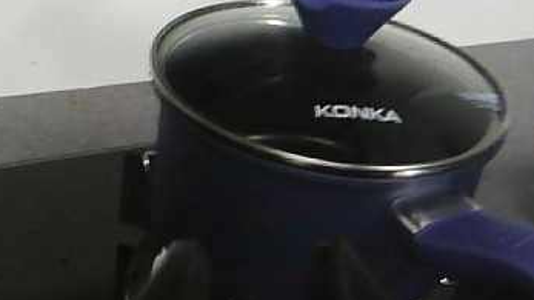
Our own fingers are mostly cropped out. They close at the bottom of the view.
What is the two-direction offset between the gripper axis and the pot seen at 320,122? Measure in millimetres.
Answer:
right: 27 mm and down: 52 mm
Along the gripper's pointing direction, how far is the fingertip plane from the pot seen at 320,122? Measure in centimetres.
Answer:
~18 cm
